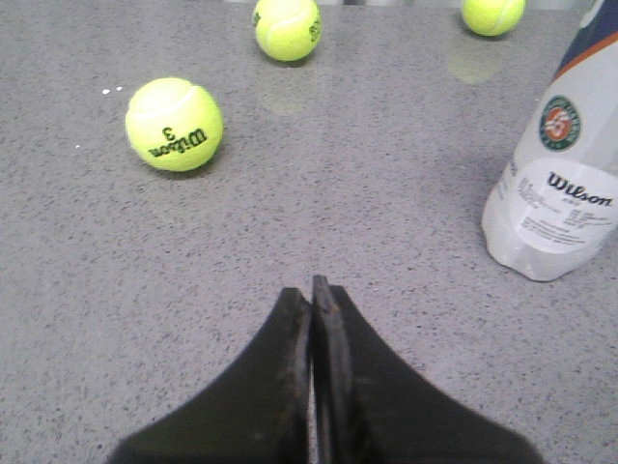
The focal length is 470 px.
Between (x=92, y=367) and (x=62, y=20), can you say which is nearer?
(x=92, y=367)

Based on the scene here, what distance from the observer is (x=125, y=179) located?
14.52 inches

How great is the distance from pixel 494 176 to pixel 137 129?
286 mm

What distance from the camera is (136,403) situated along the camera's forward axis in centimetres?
25.7

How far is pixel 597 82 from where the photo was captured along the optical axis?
230mm

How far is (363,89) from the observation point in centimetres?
47.6

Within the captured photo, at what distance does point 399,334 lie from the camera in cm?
29.4

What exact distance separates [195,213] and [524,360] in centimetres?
24.0

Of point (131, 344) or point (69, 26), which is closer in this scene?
point (131, 344)

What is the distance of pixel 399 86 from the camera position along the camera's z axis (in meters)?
0.483

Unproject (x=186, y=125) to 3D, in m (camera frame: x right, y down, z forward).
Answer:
(-0.087, -0.060, 0.336)

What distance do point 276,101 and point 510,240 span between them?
0.809 feet

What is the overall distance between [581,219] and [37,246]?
13.54 inches

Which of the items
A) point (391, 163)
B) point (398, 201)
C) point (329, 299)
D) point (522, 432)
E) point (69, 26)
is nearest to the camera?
point (329, 299)

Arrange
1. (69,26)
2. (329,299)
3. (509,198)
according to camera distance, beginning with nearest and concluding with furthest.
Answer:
(329,299) → (509,198) → (69,26)

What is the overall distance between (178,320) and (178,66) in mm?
289

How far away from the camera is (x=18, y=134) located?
0.395 m

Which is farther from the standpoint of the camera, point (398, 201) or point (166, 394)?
point (398, 201)

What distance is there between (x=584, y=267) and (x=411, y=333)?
14.4cm

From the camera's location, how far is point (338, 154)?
0.406 m

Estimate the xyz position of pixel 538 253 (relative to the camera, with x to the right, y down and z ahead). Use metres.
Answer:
(0.147, 0.028, 0.307)

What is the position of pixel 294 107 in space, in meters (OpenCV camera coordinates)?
(-0.014, -0.097, 0.447)

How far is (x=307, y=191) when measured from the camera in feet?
1.225
